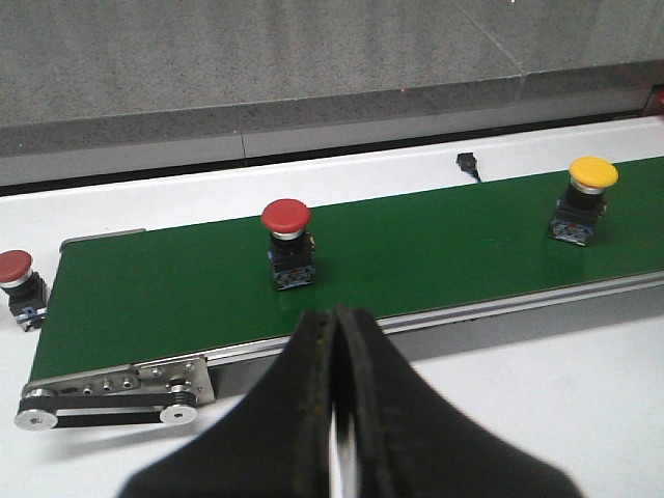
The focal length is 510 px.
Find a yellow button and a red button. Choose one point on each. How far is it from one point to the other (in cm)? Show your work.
Yellow button: pixel (593, 171), depth ≈ 43.1 cm
Red button: pixel (284, 215), depth ≈ 40.5 cm
Gap across the image ≈ 26.0 cm
Depth gap = 43.1 - 40.5 = 2.6 cm
Straight-line distance = √(gap across the image² + depth gap²) = √(26.0² + 2.6²) = 26.1 cm
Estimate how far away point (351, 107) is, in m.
0.645
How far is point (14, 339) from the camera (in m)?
0.489
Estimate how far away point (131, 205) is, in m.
0.626
